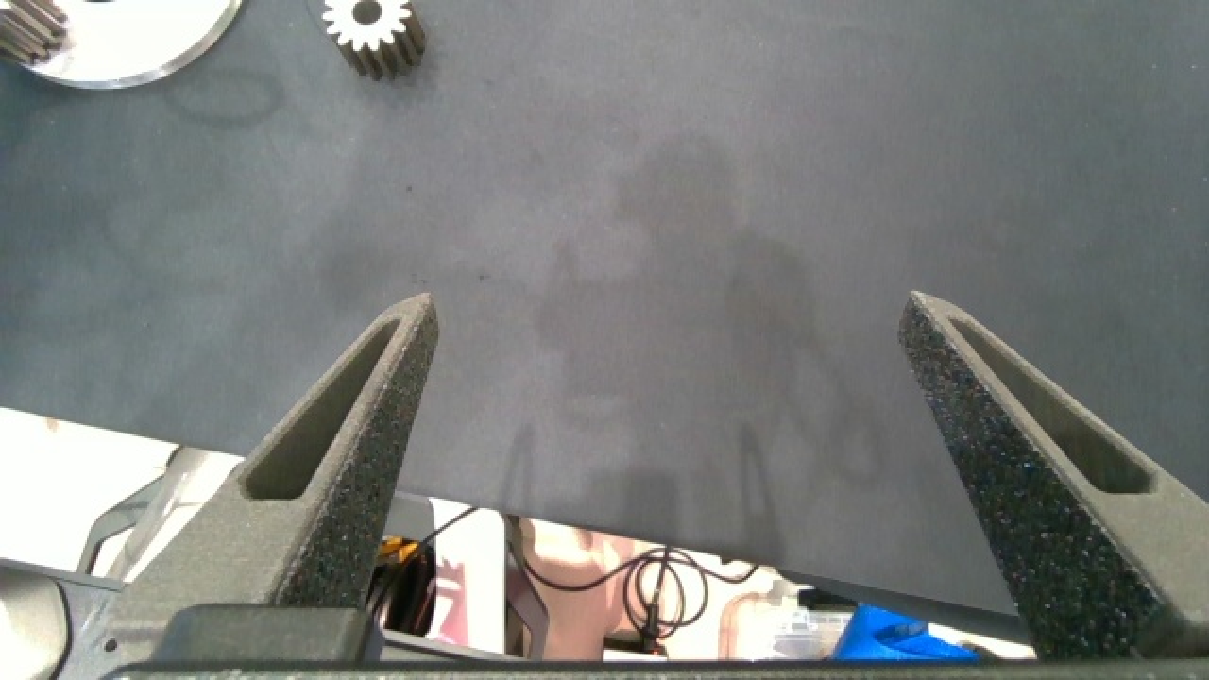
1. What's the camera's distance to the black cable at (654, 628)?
39.1 inches.
